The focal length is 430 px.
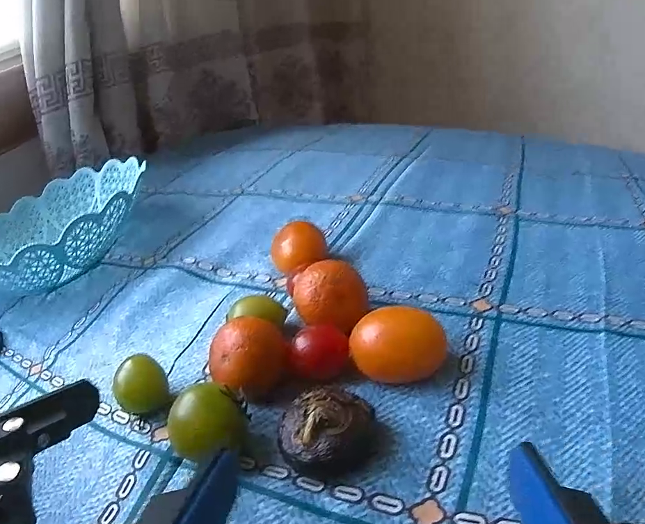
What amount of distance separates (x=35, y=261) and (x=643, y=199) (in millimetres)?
507

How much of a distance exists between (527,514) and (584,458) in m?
0.077

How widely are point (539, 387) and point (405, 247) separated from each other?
0.477 ft

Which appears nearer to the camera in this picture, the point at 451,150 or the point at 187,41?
the point at 451,150

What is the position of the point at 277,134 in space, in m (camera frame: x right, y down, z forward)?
(-0.068, -0.188, 0.611)

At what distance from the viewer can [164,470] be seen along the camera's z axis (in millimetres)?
164

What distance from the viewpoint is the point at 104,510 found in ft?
0.486

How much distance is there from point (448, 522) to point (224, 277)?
0.709ft

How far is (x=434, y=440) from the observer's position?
0.523 ft

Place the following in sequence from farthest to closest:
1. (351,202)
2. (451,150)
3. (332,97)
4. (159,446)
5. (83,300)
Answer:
1. (332,97)
2. (451,150)
3. (351,202)
4. (83,300)
5. (159,446)

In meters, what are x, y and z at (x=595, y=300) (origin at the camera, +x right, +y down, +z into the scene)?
(0.159, 0.017, 0.214)

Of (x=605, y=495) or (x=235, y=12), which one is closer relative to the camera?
(x=605, y=495)

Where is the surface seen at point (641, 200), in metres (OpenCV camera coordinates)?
(0.288, -0.071, 0.315)

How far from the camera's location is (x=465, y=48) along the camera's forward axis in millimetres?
1034

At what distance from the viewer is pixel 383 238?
12.14 inches

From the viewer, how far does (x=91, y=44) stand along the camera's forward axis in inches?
17.84

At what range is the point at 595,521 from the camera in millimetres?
61

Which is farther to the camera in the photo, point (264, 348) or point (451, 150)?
point (451, 150)

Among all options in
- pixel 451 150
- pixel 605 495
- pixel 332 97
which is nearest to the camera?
pixel 605 495

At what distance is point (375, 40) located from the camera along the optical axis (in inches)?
44.60

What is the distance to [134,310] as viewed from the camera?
10.57 inches

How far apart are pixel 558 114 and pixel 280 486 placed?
117.5 cm

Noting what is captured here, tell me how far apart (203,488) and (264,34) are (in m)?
0.883
